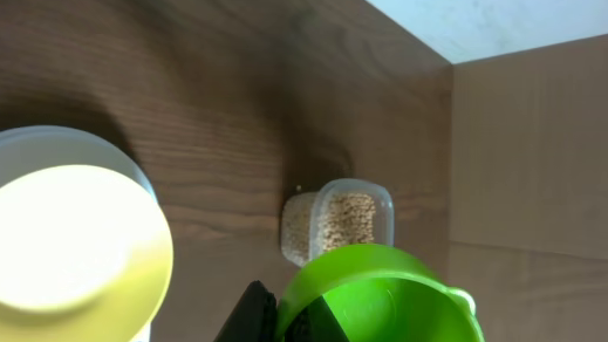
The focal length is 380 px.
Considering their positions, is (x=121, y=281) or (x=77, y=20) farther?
(x=77, y=20)

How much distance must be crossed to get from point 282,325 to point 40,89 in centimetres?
27.2

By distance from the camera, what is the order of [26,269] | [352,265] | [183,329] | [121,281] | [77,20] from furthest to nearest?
[183,329] → [77,20] → [121,281] → [26,269] → [352,265]

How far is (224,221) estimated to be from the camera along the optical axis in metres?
0.386

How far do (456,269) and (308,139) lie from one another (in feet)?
1.865

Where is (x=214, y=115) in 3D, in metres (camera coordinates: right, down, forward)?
(-0.089, -0.056, 0.377)

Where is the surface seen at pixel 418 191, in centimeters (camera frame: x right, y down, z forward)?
(22.6, 4.1, 76.4)

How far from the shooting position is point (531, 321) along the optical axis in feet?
2.551

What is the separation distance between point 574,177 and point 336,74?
538 millimetres

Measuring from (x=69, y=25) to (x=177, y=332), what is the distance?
0.274 m

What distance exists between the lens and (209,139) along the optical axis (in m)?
0.371

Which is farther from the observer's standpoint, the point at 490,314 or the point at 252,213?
the point at 490,314

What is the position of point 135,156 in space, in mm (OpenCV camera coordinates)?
(-142, -12, 313)

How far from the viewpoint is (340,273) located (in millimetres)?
82

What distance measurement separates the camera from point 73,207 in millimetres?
230

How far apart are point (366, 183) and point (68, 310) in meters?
0.336

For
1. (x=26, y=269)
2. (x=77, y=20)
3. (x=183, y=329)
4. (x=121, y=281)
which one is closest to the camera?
(x=26, y=269)

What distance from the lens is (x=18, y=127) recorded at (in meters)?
0.248

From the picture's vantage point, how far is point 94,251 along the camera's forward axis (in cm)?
24.4

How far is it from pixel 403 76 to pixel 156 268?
58.7 cm

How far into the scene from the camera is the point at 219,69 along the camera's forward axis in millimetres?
381

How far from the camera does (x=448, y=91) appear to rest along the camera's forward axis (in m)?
0.883
